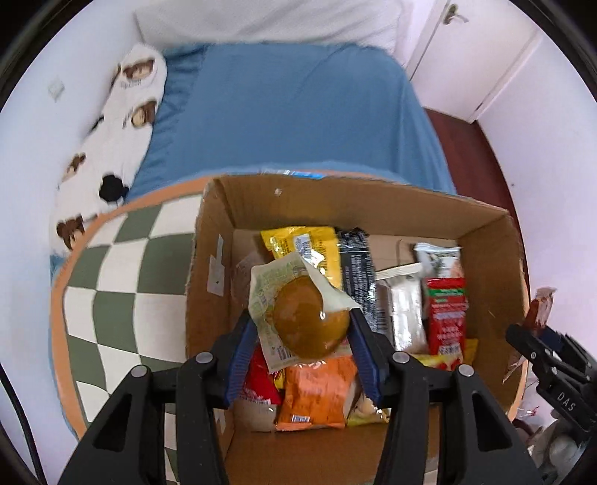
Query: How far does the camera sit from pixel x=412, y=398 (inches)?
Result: around 2.0 in
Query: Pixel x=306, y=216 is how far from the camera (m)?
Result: around 0.221 m
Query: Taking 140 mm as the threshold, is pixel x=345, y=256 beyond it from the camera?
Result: yes
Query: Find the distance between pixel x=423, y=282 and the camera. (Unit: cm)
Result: around 24.0 cm
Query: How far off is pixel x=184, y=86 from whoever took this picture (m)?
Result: around 0.727 m
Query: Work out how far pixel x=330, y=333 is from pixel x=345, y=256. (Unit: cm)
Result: around 12.9 cm
